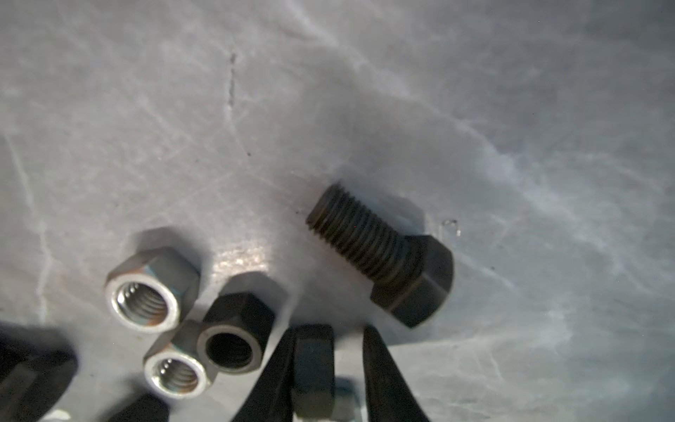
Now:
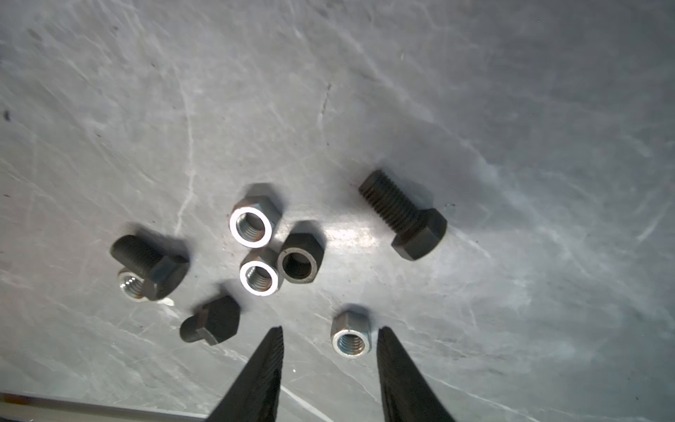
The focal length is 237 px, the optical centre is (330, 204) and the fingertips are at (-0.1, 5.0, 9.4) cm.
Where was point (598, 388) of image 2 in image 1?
out of view
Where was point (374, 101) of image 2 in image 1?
[311, 75]
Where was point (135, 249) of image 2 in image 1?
out of view
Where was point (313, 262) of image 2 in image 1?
[253, 342]
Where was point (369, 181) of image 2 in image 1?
[322, 206]
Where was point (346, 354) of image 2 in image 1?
out of view
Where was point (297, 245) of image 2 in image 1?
[223, 321]
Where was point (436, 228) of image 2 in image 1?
[440, 272]
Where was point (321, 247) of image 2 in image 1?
[269, 309]
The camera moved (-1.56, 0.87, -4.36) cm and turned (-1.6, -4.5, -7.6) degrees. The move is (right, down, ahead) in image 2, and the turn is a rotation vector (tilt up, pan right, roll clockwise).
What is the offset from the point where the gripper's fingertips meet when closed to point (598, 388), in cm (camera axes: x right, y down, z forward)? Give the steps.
Same point in image 1: out of view, so can't triangulate
Depth by eye ≈ 14.7 cm
Right of the camera ≈ 16.7 cm
Down from the camera ≈ 10.7 cm
Offset = (right, down, depth) - fingertips = (16.7, 10.7, 14.7) - (-0.1, 5.0, 9.4) = (16.8, 5.7, 5.3) cm
Between the fingers? no
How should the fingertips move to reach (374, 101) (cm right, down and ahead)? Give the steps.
Same point in image 1: (311, 75)
Lens distortion: small
With the camera's turn undone = (311, 75) rotated by (1.6, 4.5, 7.6) degrees = (347, 66)
Disparity in y = 66 - 101 = -35 px
Pixels from centre = 66 - 204 = -138 px
Depth = (focal length × move down - pixels from centre × move ahead) / disparity = (237 × 0.87 - (-138) × (-4.36)) / (-35) = (206.19 - 601.68) / (-35) = -395.49 / (-35) = 11.3 cm
Right of the camera ≈ 2.1 cm
Down from the camera ≈ -4.6 cm
Offset = (right, down, depth) - fingertips = (2.1, -4.6, 11.3) - (-0.1, 5.0, 9.4) = (2.2, -9.6, 1.9) cm
Between the fingers? no
